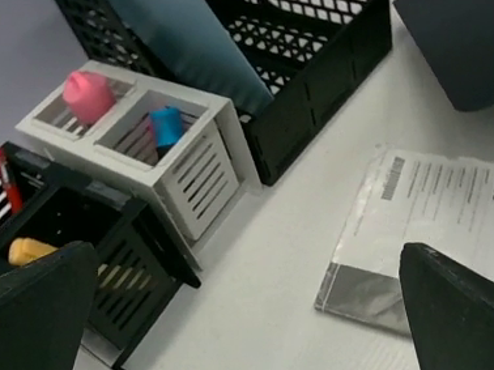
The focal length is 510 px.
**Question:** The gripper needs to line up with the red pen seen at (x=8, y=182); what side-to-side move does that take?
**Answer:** Roughly 22.3cm to the left.

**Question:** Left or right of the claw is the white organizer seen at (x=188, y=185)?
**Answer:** My answer: left.

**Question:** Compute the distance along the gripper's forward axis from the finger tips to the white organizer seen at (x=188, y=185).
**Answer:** 20.9cm ahead.

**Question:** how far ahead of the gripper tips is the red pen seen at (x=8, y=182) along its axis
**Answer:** About 21.5cm along the axis.

